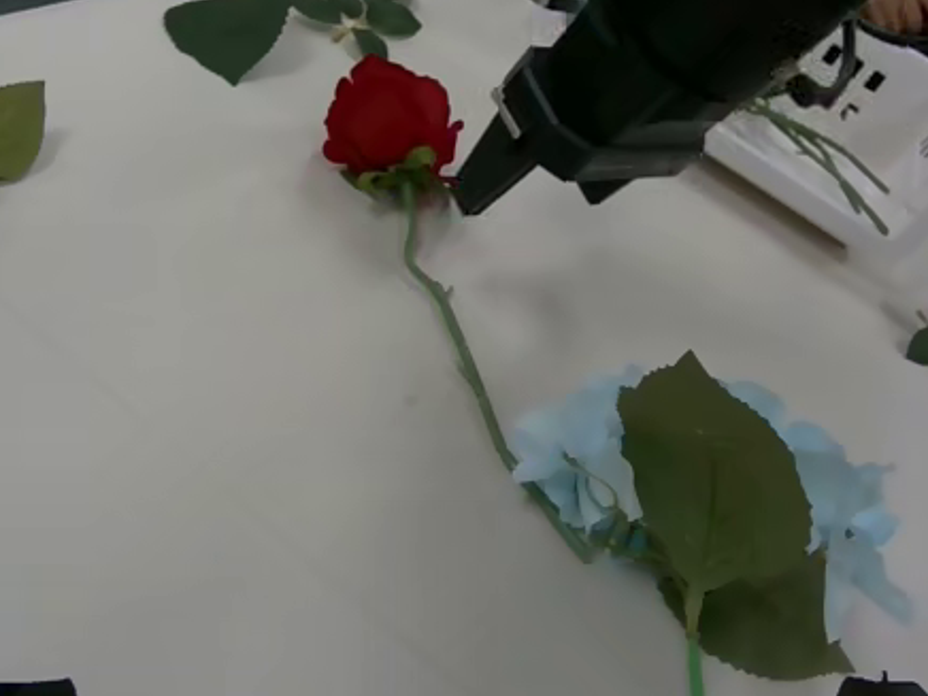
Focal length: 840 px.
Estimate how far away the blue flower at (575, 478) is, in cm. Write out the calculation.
Real size ≈ 6.4 cm
Endpoints: (574, 526), (577, 390)
Size in pixels = √((577 − 574)² + (526 − 390)²) = 136 px
Distance from the camera = focal length × real size ÷ size in pixels = 840 × 6.4 ÷ 136 = 39.5 cm
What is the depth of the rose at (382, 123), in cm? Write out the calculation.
Real size ≈ 7.6 cm
Endpoints: (333, 103), (453, 152)
Size in pixels = √((453 − 333)² + (152 − 103)²) = 130 px
Distance from the camera = focal length × real size ÷ size in pixels = 840 × 7.6 ÷ 130 = 49.1 cm
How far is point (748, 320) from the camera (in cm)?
57.5
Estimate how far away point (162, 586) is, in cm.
30.2
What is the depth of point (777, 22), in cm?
32.3
